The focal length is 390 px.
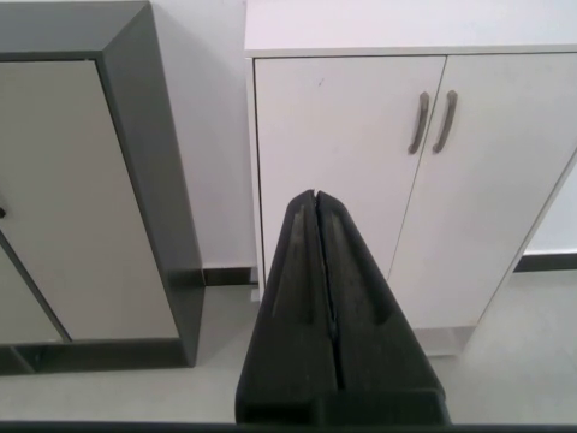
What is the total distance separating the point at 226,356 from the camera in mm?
1103

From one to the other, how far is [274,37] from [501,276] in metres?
0.700

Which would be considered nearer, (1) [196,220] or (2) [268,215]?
(2) [268,215]

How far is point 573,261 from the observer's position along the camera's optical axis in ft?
4.341

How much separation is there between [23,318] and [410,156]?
2.928 ft

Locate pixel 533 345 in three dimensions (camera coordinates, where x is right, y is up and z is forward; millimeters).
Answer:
(693, -367, 1127)

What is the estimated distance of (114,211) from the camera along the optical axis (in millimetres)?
680

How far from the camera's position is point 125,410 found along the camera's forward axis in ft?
3.258

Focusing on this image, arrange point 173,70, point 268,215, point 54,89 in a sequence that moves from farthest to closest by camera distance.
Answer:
1. point 173,70
2. point 268,215
3. point 54,89

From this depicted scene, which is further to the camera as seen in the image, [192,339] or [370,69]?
[192,339]

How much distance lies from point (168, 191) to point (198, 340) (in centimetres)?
49.8

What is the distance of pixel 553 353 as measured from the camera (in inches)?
43.89

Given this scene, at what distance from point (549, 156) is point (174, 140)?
2.467 feet

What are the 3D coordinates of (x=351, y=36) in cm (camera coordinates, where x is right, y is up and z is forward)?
(8.7, 25.1, 55.8)

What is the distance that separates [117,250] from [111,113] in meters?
0.288

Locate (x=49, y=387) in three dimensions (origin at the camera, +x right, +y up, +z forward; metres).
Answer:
(-0.636, -0.455, 1.031)

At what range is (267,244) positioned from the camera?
0.754 meters

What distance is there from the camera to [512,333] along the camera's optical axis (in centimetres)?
115.2

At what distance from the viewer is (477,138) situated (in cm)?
64.1

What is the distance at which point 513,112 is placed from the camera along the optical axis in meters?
0.614

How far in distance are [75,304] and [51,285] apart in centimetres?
7.3

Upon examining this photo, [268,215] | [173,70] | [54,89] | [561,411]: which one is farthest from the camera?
[561,411]

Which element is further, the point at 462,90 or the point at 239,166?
the point at 239,166
